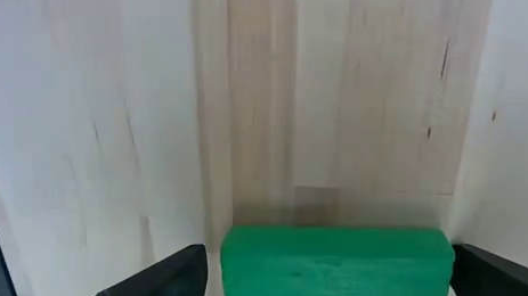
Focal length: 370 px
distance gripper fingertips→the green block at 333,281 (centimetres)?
1.7 centimetres.
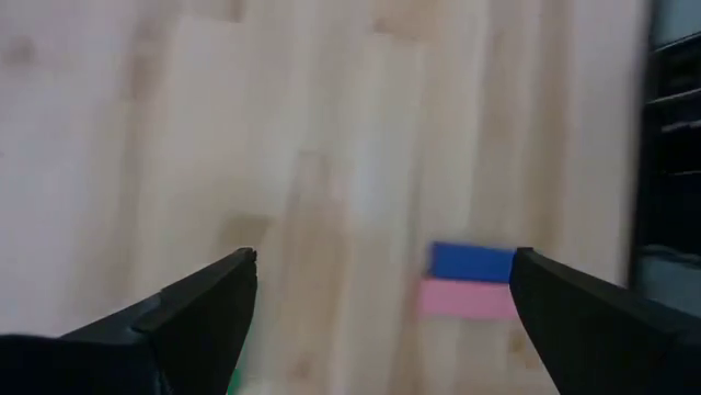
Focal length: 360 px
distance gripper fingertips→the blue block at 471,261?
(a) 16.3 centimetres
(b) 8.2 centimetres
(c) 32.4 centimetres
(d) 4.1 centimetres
a
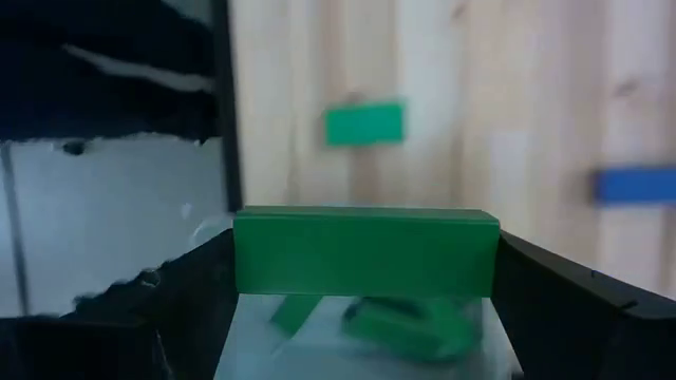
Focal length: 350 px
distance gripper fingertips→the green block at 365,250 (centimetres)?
1.7 centimetres.
